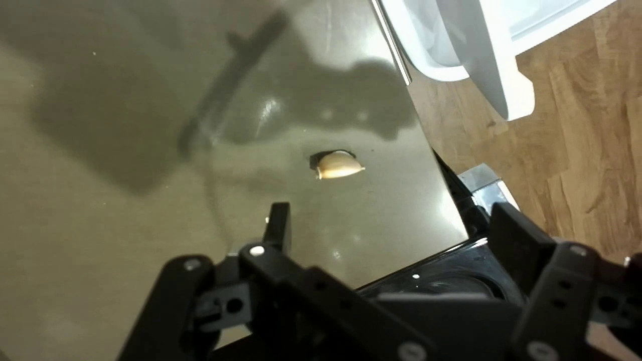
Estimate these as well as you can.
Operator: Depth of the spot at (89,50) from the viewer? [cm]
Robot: ~21 cm
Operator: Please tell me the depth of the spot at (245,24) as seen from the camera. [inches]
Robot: ~8 in
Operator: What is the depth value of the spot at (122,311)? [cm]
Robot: ~30 cm
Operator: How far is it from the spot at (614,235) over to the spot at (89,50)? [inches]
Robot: ~74 in
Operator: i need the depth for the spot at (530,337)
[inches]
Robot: ~3 in
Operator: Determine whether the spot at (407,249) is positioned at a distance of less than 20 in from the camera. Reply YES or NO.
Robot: YES
